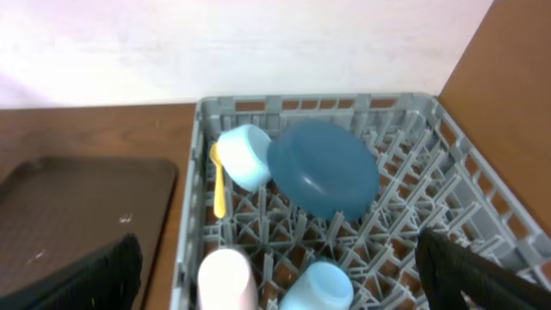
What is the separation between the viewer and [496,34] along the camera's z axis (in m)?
0.578

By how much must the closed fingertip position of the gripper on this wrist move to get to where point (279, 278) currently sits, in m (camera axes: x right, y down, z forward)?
(0.010, 0.152, 0.321)

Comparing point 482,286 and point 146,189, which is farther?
point 146,189

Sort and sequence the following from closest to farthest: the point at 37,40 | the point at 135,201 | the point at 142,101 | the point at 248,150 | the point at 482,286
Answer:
the point at 482,286 → the point at 248,150 → the point at 135,201 → the point at 37,40 → the point at 142,101

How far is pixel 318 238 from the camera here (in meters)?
0.452

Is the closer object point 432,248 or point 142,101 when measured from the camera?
point 432,248

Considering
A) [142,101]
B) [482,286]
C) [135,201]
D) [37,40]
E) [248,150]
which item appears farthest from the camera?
[142,101]

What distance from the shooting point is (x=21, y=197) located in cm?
49.1

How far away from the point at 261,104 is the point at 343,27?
0.244 m

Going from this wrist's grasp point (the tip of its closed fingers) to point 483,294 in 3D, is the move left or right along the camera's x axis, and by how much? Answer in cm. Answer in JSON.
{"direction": "right", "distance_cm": 5.1}

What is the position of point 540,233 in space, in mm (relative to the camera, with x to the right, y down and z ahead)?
(368, 111, 382)

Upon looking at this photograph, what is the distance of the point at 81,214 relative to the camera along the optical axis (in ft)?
1.556

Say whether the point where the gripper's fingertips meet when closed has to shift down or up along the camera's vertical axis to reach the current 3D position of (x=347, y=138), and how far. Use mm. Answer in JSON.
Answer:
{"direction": "up", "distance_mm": 61}

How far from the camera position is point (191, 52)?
0.598 metres

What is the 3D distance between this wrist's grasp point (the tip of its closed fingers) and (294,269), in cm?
35.2

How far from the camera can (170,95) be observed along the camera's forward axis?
66.9cm

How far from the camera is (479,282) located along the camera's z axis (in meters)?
0.068

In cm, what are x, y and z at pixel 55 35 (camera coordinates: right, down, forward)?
(-42.6, -23.1, 54.2)

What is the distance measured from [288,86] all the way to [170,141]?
0.307 meters

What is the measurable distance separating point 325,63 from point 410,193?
34.2 cm

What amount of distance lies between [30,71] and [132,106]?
0.203 metres

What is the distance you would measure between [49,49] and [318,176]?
0.592m

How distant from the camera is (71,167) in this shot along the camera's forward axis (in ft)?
1.773

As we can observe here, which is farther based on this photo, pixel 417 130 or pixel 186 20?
pixel 417 130

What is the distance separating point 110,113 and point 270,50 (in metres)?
0.403

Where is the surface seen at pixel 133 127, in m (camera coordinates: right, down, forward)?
(-0.312, -0.058, 0.625)

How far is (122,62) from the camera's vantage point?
0.597 metres
